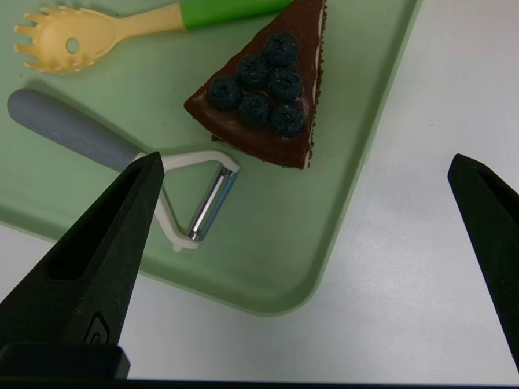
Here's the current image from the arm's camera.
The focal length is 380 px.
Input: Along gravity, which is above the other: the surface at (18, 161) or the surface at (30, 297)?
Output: the surface at (30, 297)
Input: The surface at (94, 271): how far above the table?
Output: approx. 166 mm
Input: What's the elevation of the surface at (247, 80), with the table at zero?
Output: approx. 51 mm
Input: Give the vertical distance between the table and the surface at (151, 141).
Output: approx. 0 mm
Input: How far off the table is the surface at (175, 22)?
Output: approx. 16 mm
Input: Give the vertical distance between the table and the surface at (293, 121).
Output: approx. 51 mm
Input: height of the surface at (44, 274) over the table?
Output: approx. 168 mm
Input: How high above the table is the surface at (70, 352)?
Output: approx. 184 mm
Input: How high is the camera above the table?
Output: approx. 232 mm
